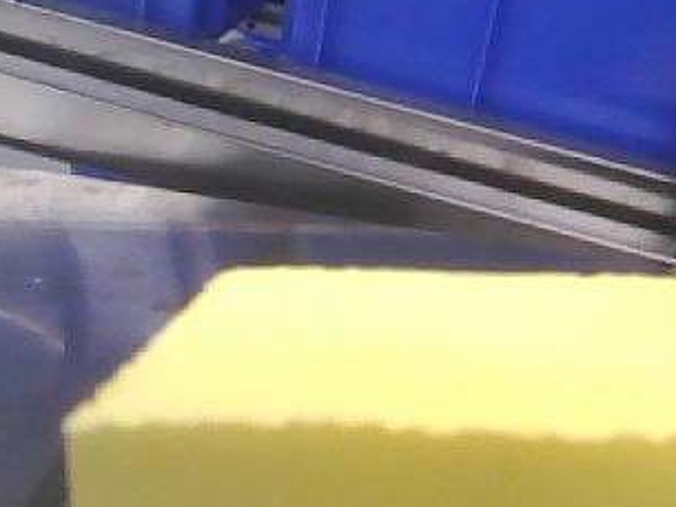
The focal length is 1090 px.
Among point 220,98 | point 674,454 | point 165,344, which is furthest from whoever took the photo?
point 220,98

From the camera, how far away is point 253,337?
0.093 meters

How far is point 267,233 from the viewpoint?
0.596 meters

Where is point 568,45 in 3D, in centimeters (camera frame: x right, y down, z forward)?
(13.3, -12.1, 62.0)

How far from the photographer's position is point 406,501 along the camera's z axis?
7.6 cm

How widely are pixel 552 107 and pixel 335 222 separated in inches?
5.88

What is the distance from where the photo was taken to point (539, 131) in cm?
63.4

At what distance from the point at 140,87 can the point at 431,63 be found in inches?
6.90

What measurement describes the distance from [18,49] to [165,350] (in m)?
0.633

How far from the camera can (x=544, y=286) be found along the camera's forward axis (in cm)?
10.7

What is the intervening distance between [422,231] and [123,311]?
0.591 ft

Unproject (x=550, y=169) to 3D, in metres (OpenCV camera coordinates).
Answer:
(0.123, -0.049, 0.626)

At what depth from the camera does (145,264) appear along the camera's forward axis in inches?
22.15

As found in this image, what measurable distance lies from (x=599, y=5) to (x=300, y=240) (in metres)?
0.214

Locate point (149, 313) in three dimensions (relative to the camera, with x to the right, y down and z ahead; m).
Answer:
(-0.087, 0.028, 0.524)

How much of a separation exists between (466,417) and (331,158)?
0.562m

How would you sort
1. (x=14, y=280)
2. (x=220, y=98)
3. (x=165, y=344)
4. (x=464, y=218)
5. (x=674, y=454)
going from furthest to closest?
(x=220, y=98) > (x=464, y=218) > (x=14, y=280) > (x=165, y=344) > (x=674, y=454)

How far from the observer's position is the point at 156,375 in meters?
0.085

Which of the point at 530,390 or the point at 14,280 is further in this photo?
the point at 14,280

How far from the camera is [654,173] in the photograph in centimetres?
61.1

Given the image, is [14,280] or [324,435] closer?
[324,435]

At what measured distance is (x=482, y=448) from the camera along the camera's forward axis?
74 millimetres

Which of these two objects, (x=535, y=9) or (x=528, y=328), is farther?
(x=535, y=9)
